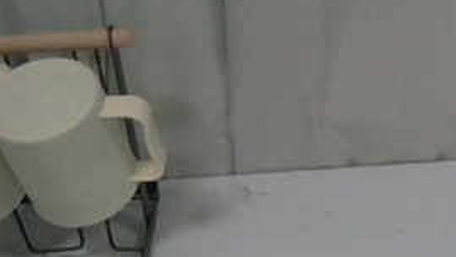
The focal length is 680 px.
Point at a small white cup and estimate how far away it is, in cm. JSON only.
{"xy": [57, 128], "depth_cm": 42.6}
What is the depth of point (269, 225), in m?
0.588
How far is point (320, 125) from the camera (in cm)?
63.1
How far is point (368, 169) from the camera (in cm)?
66.6
